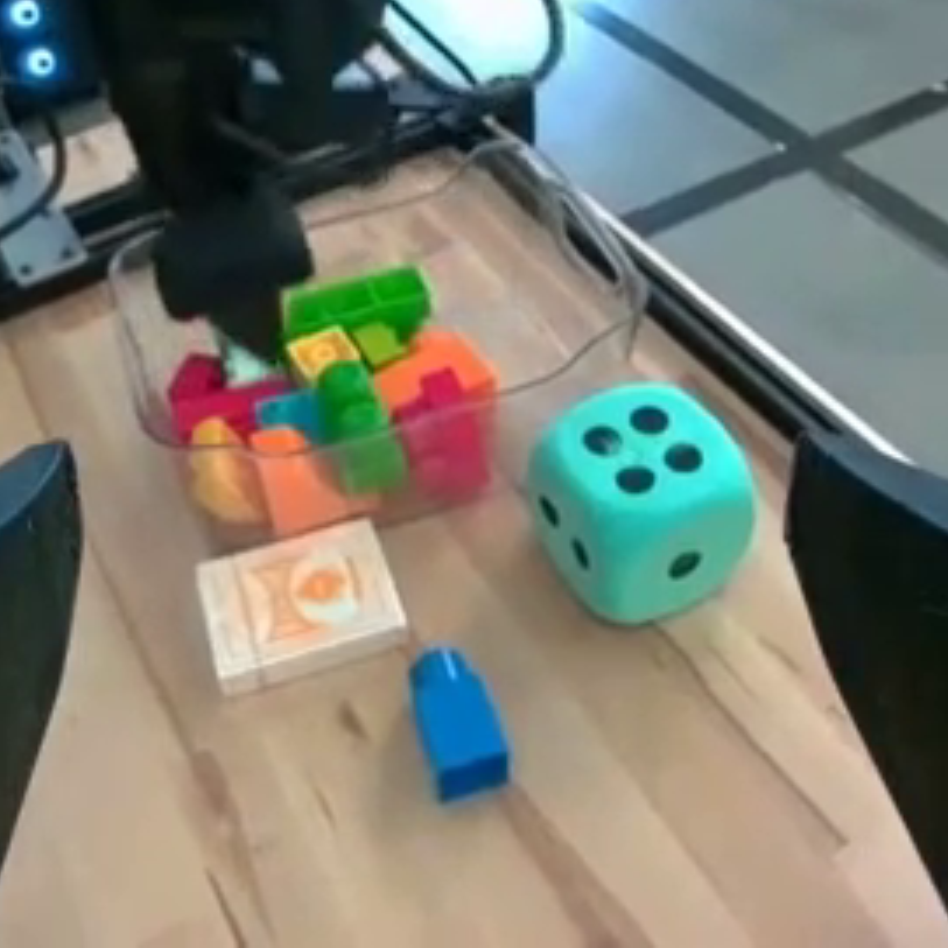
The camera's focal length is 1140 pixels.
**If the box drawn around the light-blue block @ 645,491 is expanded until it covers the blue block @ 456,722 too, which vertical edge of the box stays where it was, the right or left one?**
Right

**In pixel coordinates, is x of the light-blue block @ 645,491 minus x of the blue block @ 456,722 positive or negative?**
Positive

